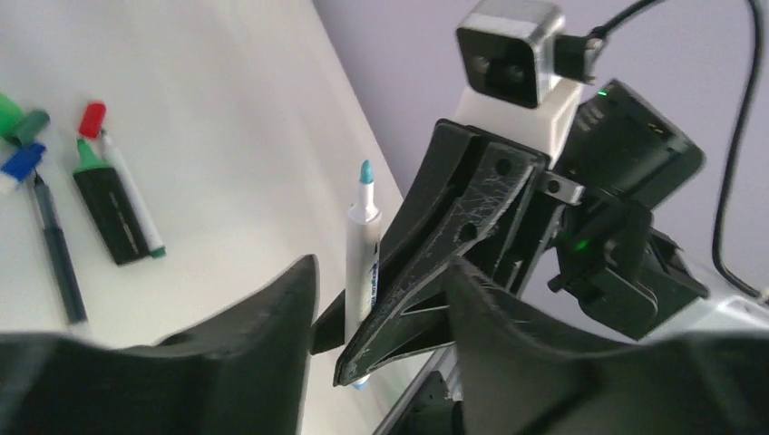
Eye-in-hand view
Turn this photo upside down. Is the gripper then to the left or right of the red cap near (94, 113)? left
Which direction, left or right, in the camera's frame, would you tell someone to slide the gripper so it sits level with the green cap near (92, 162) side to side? left
